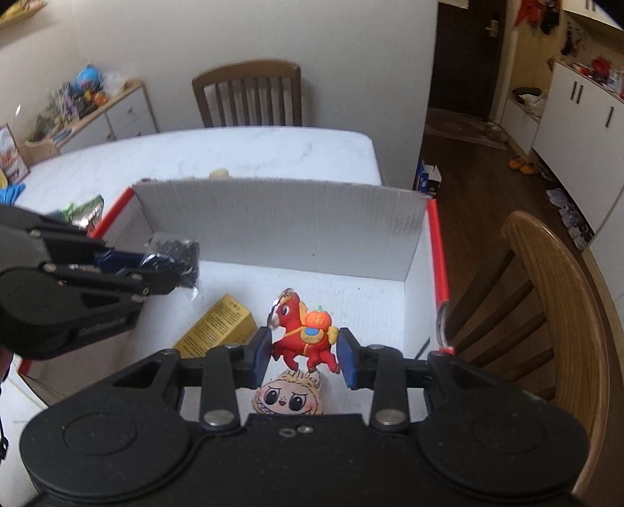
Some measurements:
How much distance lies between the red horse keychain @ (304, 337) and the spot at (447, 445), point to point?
Approximately 0.099 metres.
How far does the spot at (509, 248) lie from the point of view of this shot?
Looks like 0.355 metres.
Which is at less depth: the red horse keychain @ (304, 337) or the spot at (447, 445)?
The spot at (447, 445).
